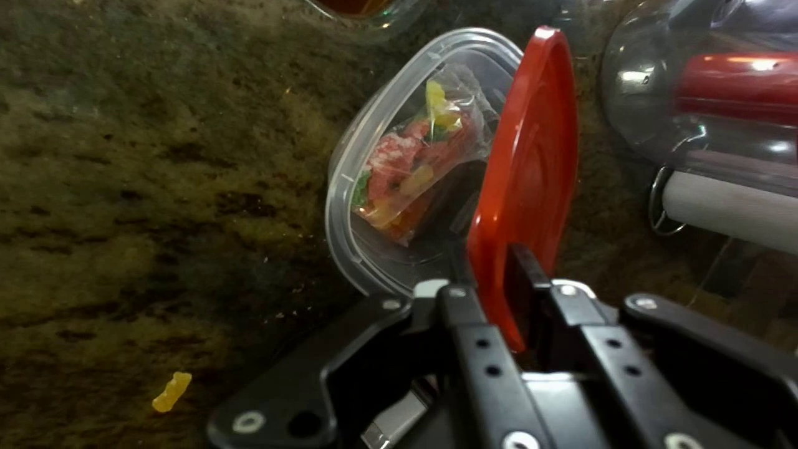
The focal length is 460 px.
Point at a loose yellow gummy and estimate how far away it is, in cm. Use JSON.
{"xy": [169, 392], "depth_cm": 30.5}
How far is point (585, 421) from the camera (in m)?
0.084
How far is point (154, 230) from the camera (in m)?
0.273
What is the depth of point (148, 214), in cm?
26.9
